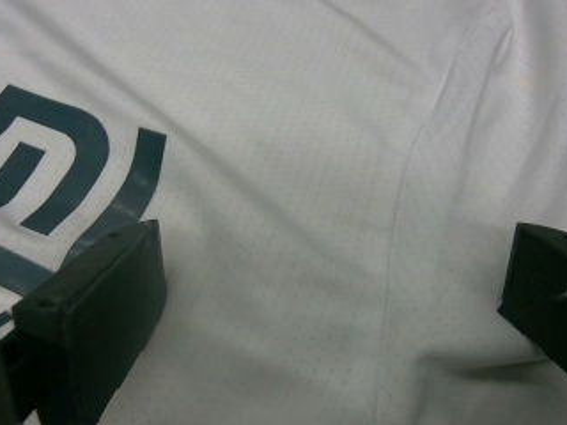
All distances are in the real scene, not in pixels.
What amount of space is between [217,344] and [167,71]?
0.099m

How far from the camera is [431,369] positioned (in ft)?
0.290

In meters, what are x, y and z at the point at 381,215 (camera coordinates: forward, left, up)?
(0.106, -0.027, -0.001)

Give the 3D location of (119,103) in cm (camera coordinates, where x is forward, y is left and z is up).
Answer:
(13.2, 5.5, 3.7)

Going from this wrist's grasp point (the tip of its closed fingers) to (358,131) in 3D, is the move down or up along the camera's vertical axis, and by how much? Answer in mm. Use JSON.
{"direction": "up", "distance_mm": 34}

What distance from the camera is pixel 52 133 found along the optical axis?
0.414 ft

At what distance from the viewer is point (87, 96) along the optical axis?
0.135 metres

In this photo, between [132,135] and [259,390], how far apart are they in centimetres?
8.7

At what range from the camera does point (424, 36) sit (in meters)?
0.143

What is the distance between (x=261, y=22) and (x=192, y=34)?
2.8cm

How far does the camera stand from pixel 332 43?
0.471ft

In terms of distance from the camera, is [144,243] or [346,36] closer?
[144,243]

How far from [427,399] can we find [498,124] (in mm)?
85

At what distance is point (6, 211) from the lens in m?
0.111

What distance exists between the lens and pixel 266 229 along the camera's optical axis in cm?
10.5

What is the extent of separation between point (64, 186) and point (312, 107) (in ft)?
0.263

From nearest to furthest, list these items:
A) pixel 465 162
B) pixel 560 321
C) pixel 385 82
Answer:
pixel 560 321 < pixel 465 162 < pixel 385 82

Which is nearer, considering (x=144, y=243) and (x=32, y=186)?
(x=144, y=243)

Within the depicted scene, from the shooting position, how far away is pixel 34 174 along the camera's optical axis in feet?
0.386

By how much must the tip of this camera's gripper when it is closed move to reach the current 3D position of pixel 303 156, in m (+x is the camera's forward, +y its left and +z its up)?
(0.004, 0.007, 0.025)

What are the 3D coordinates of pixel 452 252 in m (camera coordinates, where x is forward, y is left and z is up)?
(0.098, -0.044, -0.010)

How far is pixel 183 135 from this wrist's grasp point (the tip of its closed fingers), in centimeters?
5.7

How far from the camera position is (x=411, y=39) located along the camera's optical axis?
142mm

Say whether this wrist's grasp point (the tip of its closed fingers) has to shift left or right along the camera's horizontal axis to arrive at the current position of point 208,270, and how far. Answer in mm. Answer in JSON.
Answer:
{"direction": "left", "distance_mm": 33}

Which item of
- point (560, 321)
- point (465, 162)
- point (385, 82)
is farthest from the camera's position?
point (385, 82)

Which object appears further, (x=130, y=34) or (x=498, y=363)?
(x=130, y=34)

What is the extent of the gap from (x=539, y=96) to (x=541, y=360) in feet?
0.279
